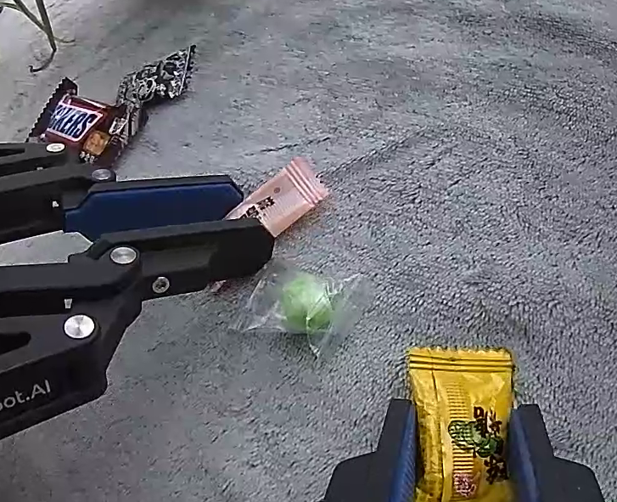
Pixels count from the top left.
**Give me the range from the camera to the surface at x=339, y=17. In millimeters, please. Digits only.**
217

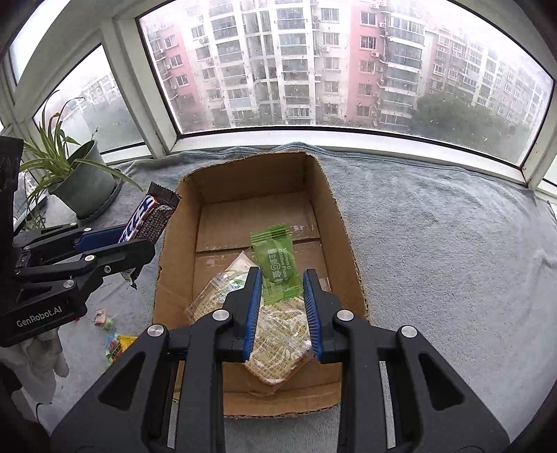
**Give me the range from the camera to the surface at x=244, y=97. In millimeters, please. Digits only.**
324

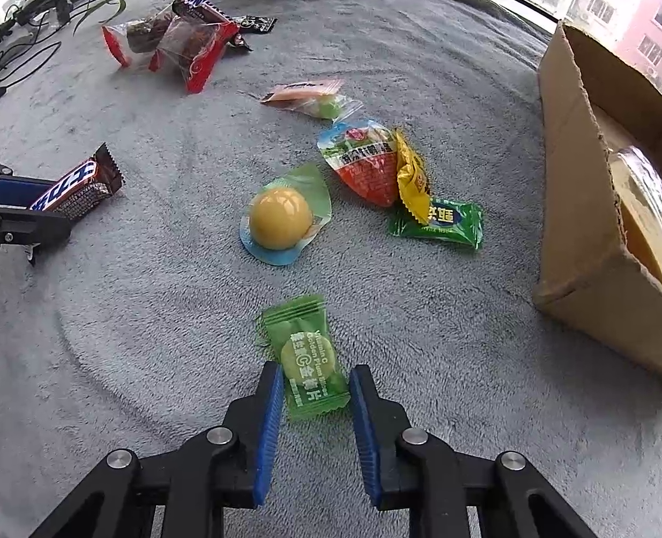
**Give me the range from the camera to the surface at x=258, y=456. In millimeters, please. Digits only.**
71

